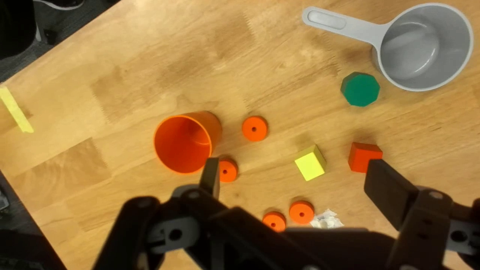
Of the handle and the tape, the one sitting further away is the tape.
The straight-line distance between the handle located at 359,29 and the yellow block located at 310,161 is 6.7 inches.
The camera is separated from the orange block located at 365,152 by 13.7 inches.
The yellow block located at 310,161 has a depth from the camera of 14.5 inches.
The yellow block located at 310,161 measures 1.5 inches across.
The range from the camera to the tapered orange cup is 16.4 inches.
